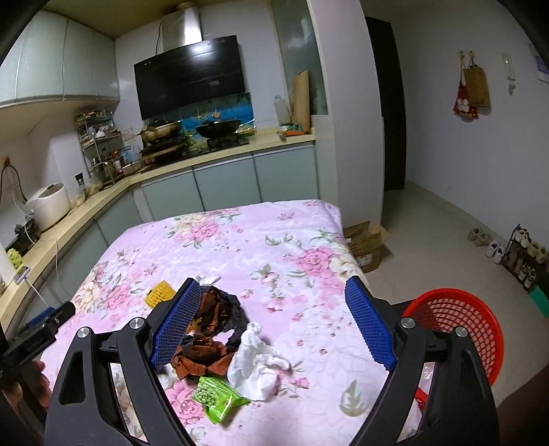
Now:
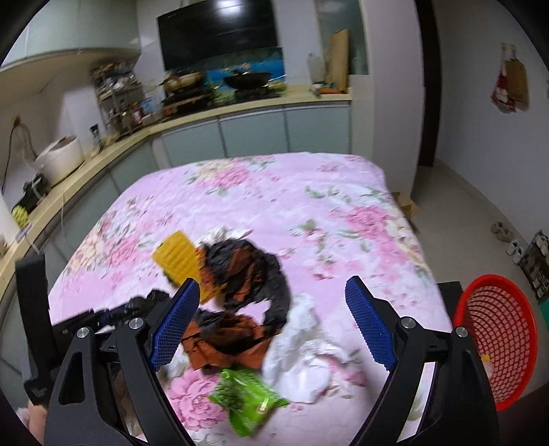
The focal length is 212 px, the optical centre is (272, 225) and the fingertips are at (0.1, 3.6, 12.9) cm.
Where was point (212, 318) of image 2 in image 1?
[188, 338]
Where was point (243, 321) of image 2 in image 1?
[211, 342]
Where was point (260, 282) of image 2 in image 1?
[226, 316]
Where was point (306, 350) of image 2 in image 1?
[257, 361]
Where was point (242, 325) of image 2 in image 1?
[210, 344]
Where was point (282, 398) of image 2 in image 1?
[243, 397]
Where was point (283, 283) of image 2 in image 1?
[242, 316]
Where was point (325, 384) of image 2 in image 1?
[274, 386]
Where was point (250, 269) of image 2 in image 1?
[217, 307]
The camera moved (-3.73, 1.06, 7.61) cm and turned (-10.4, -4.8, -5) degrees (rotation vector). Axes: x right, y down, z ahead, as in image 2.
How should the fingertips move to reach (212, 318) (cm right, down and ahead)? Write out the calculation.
Match in image 1: (188, 338)
Lens distortion: too large to triangulate
Depth by eye: about 13.4 cm
Right of the camera: about -4.3 cm
Down from the camera: about 6.5 cm
From the fingertips = (right, down, depth) - fingertips = (-4.3, 6.5, 13.4) - (0.1, 3.6, 12.9) = (-4.4, 2.9, 0.5) cm
Between the fingers? no
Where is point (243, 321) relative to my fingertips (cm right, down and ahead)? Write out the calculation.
Match in image 1: (211, 342)
Lens distortion: too large to triangulate
Depth by eye: about 15.1 cm
Right of the camera: about -2.3 cm
Down from the camera: about 7.5 cm
From the fingertips = (right, down, depth) - fingertips = (-2.3, 7.5, 15.1) - (0.1, 3.6, 12.9) = (-2.4, 3.9, 2.2) cm
Between the fingers? no
